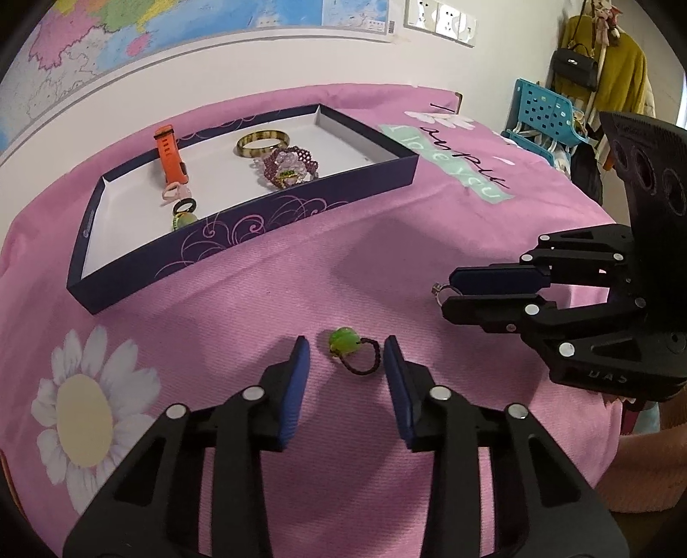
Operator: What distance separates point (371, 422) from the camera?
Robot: 0.107 m
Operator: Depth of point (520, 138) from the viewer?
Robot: 0.701 m
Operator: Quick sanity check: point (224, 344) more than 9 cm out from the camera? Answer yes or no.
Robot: yes
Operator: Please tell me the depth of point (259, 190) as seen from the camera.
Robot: 0.210 m
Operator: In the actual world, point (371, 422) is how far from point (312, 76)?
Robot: 0.466 m
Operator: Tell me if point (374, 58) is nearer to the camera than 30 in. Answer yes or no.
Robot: yes
